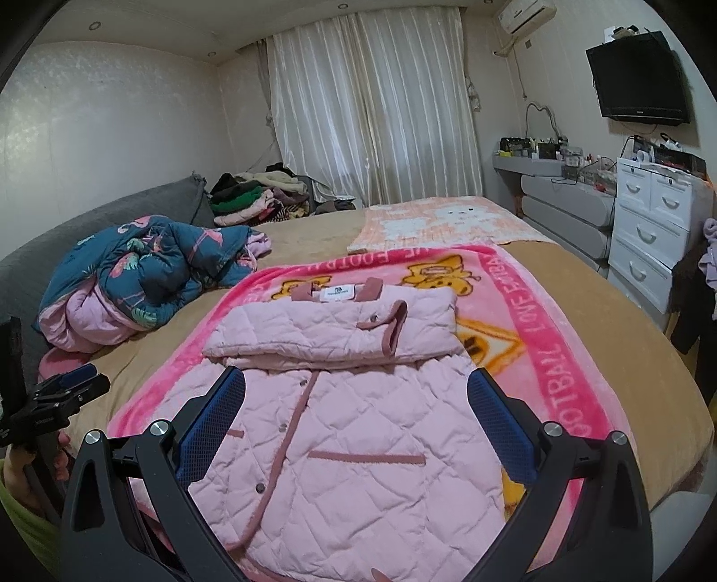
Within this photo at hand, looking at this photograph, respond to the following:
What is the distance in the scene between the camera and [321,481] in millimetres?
259

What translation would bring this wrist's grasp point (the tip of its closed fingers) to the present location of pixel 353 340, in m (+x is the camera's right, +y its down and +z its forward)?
(-0.006, 0.041, 0.323)

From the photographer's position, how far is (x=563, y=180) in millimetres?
1454

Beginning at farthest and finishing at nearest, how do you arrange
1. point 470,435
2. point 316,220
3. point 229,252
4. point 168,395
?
1. point 316,220
2. point 229,252
3. point 168,395
4. point 470,435

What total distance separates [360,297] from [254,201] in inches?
76.57

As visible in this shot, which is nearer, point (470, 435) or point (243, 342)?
point (470, 435)

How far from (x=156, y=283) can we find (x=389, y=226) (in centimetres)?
107.5

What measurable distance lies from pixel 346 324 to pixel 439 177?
2652 millimetres

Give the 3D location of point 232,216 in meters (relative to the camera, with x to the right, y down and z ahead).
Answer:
(-1.067, -0.667, 2.123)

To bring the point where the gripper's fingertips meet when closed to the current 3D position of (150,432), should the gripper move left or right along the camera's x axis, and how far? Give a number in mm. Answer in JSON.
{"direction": "left", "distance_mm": 64}

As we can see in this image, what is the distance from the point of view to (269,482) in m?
0.27

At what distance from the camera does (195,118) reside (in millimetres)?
2053

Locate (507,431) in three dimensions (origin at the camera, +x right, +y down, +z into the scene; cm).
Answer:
(4.9, 4.4, 7.1)

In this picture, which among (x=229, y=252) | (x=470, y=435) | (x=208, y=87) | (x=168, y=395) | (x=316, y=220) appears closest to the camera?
(x=470, y=435)

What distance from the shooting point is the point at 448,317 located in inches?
18.82

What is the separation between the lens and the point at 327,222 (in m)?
1.66

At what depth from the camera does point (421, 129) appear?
2.40 m

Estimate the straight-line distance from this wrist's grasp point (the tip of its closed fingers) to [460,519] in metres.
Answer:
0.21

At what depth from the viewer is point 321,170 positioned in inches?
107.89

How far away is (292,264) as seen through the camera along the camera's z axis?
1.09 metres

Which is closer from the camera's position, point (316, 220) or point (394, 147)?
point (316, 220)

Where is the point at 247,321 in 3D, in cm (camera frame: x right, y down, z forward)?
(-23.8, 6.0, 56.3)

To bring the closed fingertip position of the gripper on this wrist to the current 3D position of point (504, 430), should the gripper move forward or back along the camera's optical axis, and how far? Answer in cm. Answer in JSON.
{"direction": "back", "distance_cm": 5.6}

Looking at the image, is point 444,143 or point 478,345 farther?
point 444,143

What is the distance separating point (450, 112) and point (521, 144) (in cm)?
81.4

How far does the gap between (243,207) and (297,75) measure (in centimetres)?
162.3

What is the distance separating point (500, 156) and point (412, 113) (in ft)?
3.28
